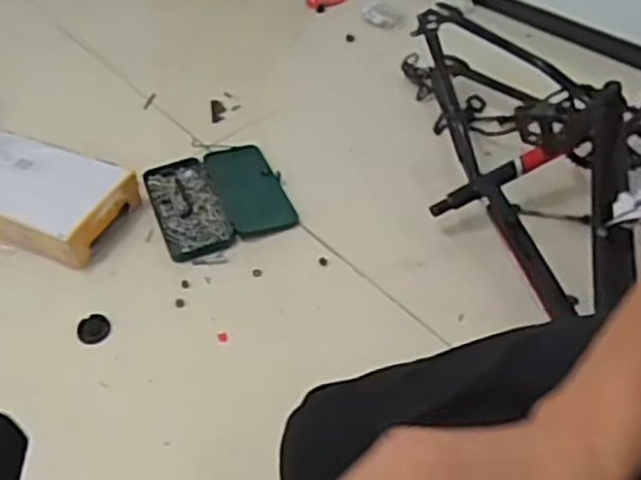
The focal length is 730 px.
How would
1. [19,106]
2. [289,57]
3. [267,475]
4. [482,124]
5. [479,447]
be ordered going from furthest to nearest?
[19,106]
[289,57]
[482,124]
[267,475]
[479,447]

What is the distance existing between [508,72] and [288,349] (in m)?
0.768

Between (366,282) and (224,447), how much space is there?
1.196 ft

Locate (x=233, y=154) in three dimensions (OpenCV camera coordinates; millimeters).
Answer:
(-178, -172, 1449)

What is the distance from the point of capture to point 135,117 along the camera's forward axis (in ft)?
6.150

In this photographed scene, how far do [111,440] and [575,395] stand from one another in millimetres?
825

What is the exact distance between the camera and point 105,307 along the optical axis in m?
1.187

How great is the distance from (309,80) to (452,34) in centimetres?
33.9

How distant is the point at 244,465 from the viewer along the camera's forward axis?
98.1 centimetres

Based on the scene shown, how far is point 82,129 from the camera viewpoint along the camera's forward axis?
198.3cm

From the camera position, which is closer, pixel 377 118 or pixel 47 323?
pixel 47 323

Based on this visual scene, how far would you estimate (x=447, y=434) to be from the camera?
1.091 feet

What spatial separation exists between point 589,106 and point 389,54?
56.4 cm

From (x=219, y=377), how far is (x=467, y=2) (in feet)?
3.802

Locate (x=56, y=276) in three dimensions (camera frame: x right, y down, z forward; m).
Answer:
(-0.462, 0.065, 1.224)

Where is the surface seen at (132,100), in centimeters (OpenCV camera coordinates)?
(-49.0, -36.3, 182.2)

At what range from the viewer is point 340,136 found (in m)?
1.512

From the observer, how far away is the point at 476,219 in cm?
129.9

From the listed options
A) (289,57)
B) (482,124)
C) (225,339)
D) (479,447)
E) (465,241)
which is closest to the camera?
(479,447)

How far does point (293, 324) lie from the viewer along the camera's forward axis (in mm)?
1177

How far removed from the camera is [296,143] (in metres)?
1.495

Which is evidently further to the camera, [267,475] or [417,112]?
[417,112]

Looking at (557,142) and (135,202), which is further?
(135,202)
